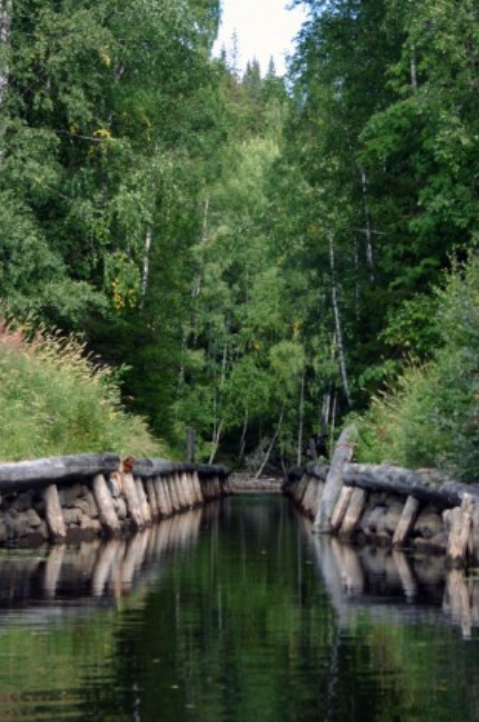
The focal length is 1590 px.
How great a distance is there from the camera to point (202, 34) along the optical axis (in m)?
37.9

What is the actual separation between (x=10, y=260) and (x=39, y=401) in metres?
8.38

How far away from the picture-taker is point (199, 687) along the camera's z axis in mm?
8291

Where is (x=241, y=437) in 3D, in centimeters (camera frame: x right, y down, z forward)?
(7, 369, 7635)

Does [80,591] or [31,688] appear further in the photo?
[80,591]

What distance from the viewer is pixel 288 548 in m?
20.9

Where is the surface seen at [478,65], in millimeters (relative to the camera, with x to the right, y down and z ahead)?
(4379, -5423, 29006)

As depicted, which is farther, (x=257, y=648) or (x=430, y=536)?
(x=430, y=536)

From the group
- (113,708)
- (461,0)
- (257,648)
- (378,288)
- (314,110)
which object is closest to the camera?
(113,708)

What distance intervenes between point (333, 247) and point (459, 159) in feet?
40.2

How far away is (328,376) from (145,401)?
21462 mm

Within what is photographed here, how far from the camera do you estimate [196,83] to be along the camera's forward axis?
39.2 metres

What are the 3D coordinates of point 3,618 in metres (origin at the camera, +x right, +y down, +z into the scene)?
(-1.62, 1.77, 10.98)

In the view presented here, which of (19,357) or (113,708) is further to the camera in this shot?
(19,357)

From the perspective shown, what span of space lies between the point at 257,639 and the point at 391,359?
23.3 meters

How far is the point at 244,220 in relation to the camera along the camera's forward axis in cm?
6701

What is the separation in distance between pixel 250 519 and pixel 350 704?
24.3 m

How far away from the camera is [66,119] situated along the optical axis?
32665 mm

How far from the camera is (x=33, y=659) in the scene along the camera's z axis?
907 centimetres

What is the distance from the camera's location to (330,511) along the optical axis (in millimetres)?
25053

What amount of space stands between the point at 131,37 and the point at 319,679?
24515 mm

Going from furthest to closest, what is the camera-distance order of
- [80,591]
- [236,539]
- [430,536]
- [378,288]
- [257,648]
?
1. [378,288]
2. [236,539]
3. [430,536]
4. [80,591]
5. [257,648]

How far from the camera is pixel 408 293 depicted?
3259 cm
